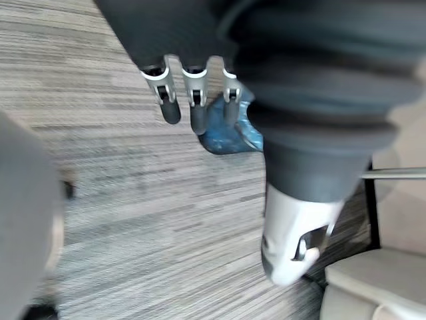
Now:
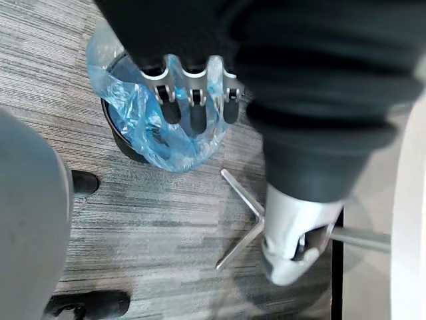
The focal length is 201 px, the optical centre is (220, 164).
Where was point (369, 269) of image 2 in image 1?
[402, 195]
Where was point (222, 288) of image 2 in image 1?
hidden
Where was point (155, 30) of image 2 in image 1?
on the gripper
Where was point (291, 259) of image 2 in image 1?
on the gripper
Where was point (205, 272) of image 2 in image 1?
hidden
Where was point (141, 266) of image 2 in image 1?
[240, 233]
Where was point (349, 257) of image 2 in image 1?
[381, 188]
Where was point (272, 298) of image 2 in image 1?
hidden
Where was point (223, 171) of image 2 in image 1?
hidden
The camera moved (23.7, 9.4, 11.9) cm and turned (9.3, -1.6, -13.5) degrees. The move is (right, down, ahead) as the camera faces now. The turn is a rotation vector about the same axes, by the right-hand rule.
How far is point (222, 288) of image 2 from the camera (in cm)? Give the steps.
In image 1: hidden, so can't triangulate
Depth ≈ 67.2 cm
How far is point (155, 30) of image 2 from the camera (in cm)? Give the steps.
In image 1: it moves with the camera, so can't triangulate
Depth ≈ 6.2 cm
